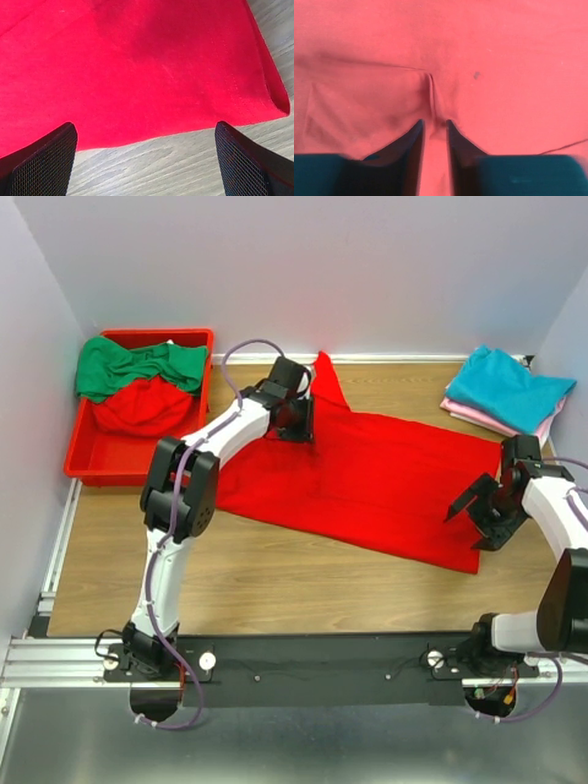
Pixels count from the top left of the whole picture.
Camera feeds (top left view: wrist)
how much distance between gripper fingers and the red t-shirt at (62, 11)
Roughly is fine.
0.08 m.
